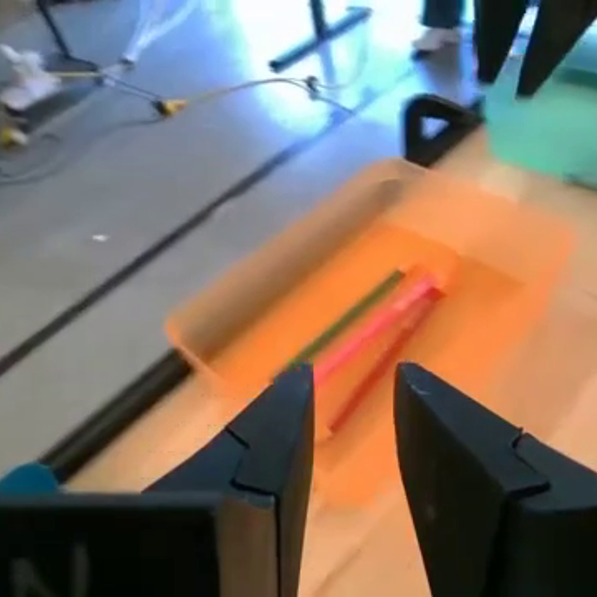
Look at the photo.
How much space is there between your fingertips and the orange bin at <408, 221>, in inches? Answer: about 16.4 inches
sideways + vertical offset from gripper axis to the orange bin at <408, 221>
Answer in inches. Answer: right by 3.4 inches / down by 1.7 inches
